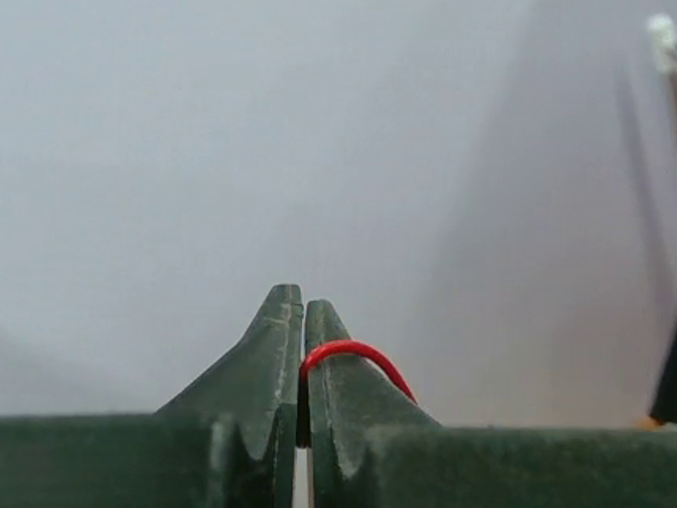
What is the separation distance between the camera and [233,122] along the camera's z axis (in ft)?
2.243

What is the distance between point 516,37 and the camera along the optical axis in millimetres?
781

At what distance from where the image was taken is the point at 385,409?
0.087 meters

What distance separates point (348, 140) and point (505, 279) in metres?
0.284

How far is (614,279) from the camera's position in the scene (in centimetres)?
94.0

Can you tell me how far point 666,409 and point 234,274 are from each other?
0.472 meters

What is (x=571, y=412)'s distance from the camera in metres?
0.975

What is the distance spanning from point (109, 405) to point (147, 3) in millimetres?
409

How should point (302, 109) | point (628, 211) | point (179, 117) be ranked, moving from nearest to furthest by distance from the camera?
1. point (179, 117)
2. point (302, 109)
3. point (628, 211)

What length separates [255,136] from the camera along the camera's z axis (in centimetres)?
69.6

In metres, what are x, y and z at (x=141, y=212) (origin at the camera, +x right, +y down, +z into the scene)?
(-0.197, -0.041, 0.673)

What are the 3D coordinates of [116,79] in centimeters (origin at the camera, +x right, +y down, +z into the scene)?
(-21.1, -16.4, 62.9)

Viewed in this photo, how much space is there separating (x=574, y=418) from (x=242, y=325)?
516 millimetres

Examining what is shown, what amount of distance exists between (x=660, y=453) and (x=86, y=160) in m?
0.664

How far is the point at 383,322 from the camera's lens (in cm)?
81.8

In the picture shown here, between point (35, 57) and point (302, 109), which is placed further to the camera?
point (302, 109)

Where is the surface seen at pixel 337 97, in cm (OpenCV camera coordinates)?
(-0.2, -16.6, 71.9)

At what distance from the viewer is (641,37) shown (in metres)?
0.849

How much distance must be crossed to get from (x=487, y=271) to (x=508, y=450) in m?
0.840

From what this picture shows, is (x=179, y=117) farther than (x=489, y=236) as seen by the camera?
No

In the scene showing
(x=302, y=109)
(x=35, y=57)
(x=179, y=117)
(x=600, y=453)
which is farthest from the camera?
(x=302, y=109)

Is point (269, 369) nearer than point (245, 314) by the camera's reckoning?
Yes

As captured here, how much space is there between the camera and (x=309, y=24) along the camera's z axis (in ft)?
2.250
